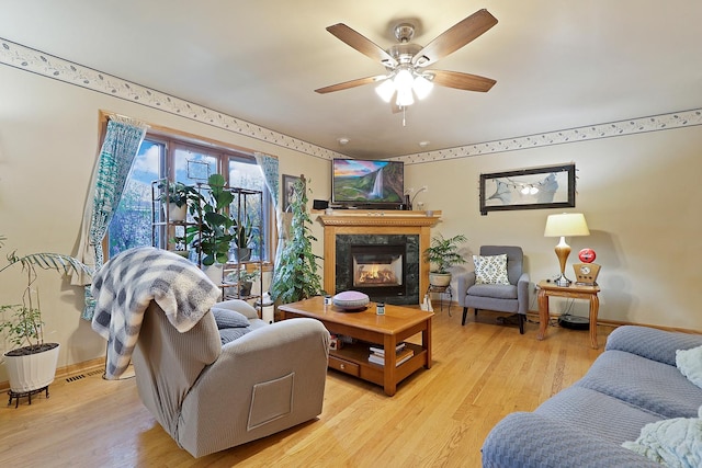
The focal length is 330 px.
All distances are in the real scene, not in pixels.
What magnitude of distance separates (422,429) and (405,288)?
309 centimetres

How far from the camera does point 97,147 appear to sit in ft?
8.72

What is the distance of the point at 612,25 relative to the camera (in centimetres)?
203

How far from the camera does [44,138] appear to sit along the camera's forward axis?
2.41 m

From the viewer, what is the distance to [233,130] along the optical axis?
12.1 ft

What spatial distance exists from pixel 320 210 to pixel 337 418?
318 centimetres

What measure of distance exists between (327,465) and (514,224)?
154 inches

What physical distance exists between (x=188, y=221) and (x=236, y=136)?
46.4 inches

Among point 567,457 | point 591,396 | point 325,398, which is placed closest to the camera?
point 567,457

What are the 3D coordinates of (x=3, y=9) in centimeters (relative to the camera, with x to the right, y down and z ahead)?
(-205, -133, 192)

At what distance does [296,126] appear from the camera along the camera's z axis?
3977 mm

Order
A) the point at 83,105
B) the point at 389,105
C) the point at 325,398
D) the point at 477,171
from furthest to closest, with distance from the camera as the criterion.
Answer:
the point at 477,171 → the point at 389,105 → the point at 83,105 → the point at 325,398

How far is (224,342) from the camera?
181 cm

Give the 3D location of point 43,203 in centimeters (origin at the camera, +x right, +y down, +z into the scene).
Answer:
(-228, -23, 241)

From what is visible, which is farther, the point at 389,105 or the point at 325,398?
the point at 389,105

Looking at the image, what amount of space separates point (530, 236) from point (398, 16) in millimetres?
3424

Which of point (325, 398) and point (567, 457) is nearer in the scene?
point (567, 457)

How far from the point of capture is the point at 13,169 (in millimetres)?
2289

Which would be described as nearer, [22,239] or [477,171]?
[22,239]

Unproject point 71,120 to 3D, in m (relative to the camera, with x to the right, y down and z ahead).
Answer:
(-2.17, -0.89, 2.53)

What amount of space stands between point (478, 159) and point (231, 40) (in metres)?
3.65

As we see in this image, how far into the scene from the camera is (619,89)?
294cm

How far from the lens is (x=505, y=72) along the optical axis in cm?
263
